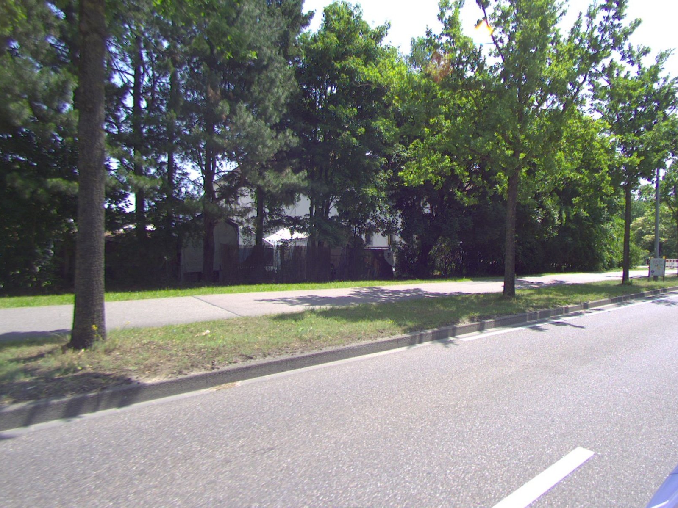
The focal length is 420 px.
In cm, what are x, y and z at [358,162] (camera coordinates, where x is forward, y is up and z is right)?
(1901, 400, 92)

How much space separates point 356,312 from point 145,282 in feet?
37.9

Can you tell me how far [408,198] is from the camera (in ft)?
72.2

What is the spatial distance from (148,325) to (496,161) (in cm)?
839

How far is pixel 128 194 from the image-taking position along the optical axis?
16.1m

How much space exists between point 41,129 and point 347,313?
31.2ft

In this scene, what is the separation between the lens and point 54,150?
571 inches

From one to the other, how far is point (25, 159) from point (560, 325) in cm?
1760

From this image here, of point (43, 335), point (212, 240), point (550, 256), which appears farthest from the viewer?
point (550, 256)

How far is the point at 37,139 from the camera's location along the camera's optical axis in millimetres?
12155

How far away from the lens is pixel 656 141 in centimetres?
1412

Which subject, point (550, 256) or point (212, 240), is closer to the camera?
point (212, 240)

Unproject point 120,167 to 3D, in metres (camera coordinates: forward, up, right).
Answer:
(12.88, 2.50, -6.51)

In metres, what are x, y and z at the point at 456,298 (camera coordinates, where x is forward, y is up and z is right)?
(11.47, -1.17, 3.25)

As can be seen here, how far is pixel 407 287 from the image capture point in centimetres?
1379

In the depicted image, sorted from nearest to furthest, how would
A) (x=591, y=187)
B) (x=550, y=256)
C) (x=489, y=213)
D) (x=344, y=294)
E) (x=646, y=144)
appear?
(x=344, y=294), (x=646, y=144), (x=591, y=187), (x=489, y=213), (x=550, y=256)

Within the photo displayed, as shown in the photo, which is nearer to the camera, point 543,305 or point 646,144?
point 543,305

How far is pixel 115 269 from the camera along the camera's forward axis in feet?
54.9

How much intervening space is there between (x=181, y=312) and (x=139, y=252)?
10295 millimetres

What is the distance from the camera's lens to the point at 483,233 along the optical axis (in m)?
20.2

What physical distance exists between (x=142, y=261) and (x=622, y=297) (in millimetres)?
17390

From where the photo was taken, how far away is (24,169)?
16.0 meters

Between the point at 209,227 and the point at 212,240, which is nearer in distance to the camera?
the point at 209,227
